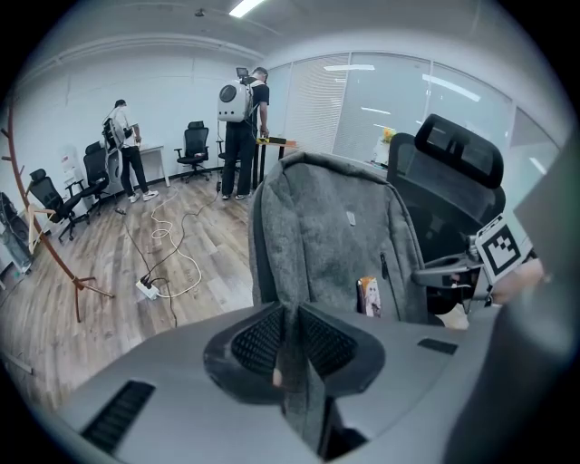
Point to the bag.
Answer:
(334,236)

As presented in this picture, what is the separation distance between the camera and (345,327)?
2.56 inches

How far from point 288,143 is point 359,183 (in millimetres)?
2083

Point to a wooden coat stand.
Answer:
(49, 244)

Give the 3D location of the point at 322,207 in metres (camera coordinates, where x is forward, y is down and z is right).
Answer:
(0.156, -0.031, 0.039)

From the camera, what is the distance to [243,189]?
1706 millimetres

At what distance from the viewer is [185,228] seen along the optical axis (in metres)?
1.12

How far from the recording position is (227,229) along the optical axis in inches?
47.37

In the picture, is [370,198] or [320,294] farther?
[370,198]

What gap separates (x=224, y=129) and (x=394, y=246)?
348.4 cm

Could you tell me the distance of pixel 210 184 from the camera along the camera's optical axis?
213.2 centimetres

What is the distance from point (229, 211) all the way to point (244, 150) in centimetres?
74.5

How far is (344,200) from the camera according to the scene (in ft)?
0.60

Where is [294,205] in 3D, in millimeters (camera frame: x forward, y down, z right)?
(141, -30, 5)

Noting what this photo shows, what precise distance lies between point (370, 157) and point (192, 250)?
2.20 m

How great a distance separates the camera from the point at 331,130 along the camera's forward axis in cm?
166.3

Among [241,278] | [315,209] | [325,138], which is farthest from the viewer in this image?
[325,138]

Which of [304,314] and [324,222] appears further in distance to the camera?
[324,222]

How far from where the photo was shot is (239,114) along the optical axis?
3.525ft
